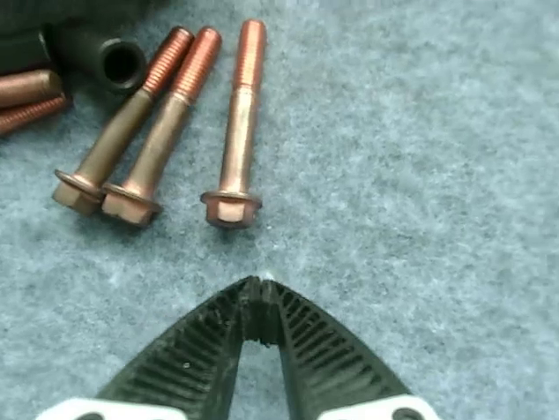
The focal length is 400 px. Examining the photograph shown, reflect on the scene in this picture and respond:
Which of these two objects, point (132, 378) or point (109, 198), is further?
point (109, 198)

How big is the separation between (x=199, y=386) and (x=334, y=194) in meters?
0.076

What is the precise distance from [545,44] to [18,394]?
0.219 meters

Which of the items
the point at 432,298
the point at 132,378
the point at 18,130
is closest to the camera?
the point at 132,378

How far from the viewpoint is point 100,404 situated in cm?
7.4

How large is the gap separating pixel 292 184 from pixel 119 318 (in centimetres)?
7.5

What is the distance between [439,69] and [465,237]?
0.059 meters

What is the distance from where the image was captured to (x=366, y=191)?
13.5 centimetres

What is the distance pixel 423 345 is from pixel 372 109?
8.1 cm

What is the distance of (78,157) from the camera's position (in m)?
0.149

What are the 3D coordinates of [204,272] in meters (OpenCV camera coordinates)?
(-0.026, 0.021, 0.138)

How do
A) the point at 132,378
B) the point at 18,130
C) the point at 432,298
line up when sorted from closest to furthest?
the point at 132,378 → the point at 432,298 → the point at 18,130

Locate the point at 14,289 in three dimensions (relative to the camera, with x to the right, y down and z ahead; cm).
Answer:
(-9.4, 2.8, 14.4)

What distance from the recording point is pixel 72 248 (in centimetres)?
14.4

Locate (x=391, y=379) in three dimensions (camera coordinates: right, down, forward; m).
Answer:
(0.024, 0.036, 0.084)

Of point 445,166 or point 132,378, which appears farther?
point 445,166

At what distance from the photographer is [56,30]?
141mm

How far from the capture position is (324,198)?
0.136 m

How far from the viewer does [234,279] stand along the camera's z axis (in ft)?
0.446

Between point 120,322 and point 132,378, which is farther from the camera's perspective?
point 120,322

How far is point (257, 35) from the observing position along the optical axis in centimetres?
14.1

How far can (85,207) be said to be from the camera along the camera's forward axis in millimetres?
136

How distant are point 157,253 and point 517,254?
0.121 metres
